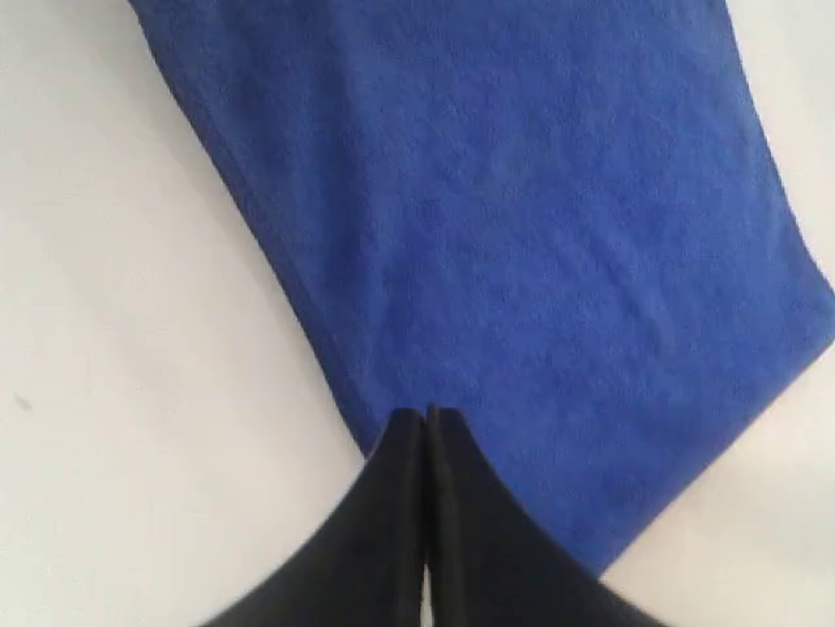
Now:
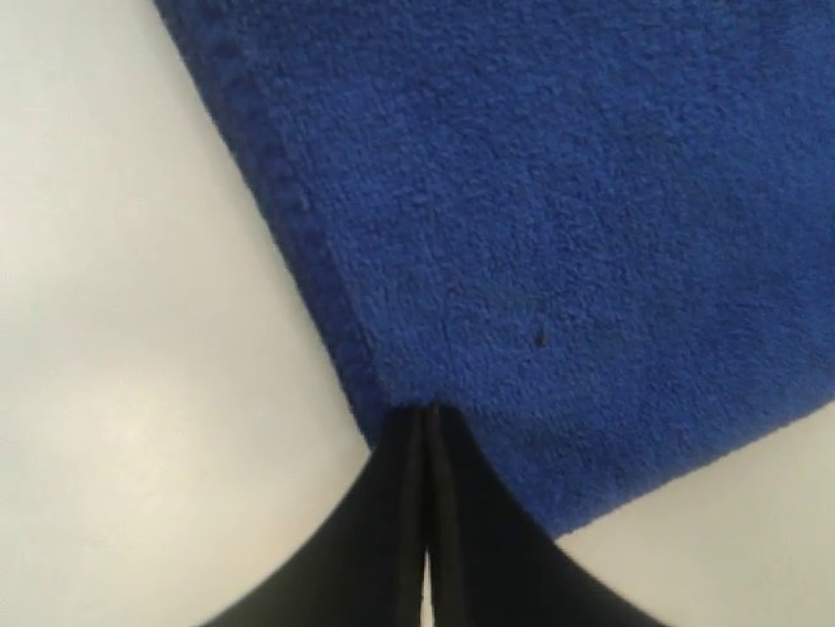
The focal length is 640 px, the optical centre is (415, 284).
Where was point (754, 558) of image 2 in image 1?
out of view
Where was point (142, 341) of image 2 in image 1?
out of view
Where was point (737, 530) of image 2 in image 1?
out of view
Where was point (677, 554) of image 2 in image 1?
out of view
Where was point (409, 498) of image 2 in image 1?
on the gripper
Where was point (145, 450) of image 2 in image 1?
out of view
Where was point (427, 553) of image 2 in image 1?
on the gripper
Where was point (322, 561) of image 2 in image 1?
on the gripper
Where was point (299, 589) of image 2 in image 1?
on the gripper
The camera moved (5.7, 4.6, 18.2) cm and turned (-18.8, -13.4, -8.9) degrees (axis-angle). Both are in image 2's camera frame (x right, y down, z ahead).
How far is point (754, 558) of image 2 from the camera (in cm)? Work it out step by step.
Same point in image 1: out of view, so can't triangulate
Estimated depth ≈ 16.4 cm
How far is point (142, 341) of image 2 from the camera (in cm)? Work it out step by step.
Same point in image 1: out of view, so can't triangulate
Estimated depth ≈ 11.5 cm
